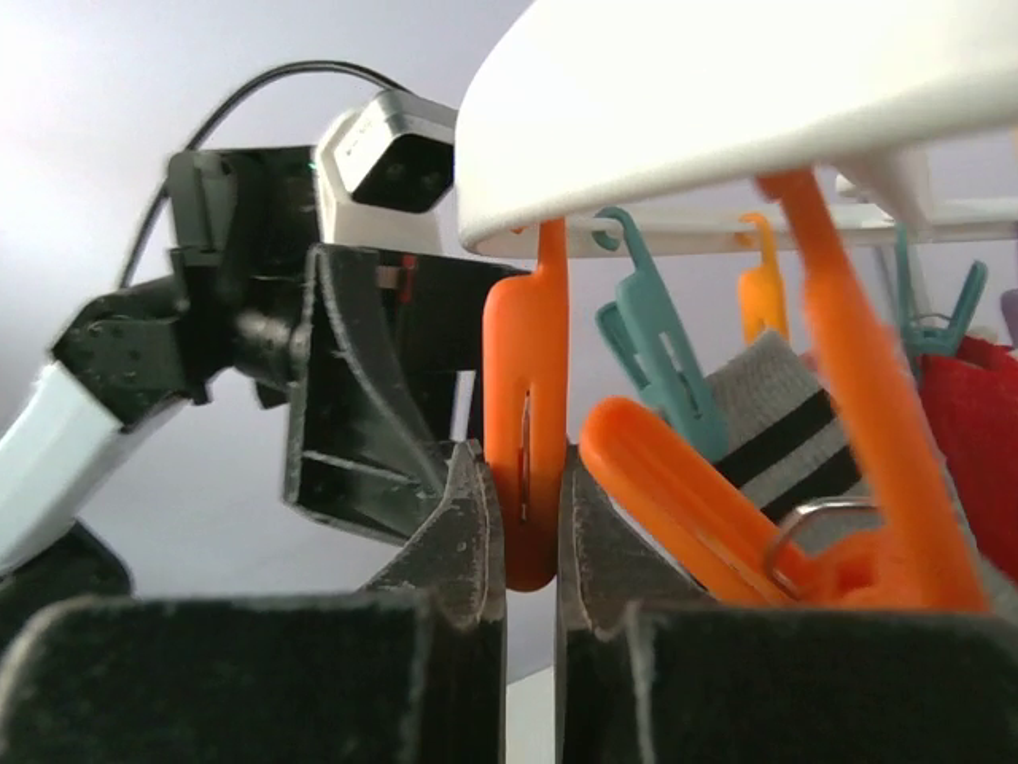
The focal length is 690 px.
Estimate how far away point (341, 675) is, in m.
0.032
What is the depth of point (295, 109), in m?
0.680
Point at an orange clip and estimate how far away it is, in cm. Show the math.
Pixel: (525, 317)
Edges: (484, 405), (565, 405)
Size in pixels = 565 − 484 = 81 px
Physical size ≈ 1.5 cm
Depth = focal length × physical size ÷ size in pixels = 690 × 1.5 ÷ 81 = 12.8 cm
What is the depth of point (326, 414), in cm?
25.5
